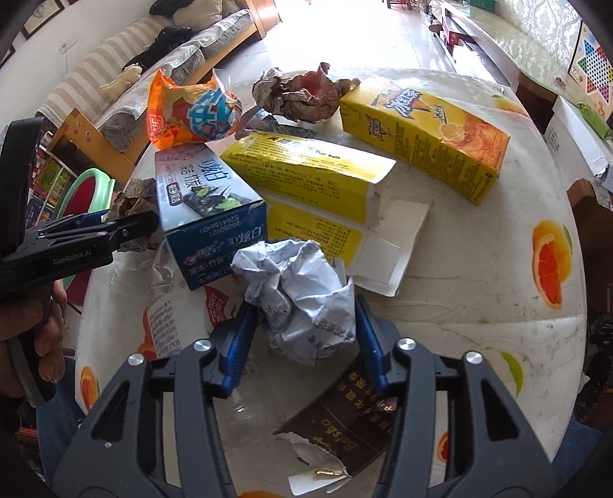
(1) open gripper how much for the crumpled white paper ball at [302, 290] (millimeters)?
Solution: 40
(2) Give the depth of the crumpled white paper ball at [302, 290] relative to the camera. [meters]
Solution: 0.091
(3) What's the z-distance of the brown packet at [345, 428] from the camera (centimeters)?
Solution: 8.2
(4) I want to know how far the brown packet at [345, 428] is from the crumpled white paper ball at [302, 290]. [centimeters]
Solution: 7.1
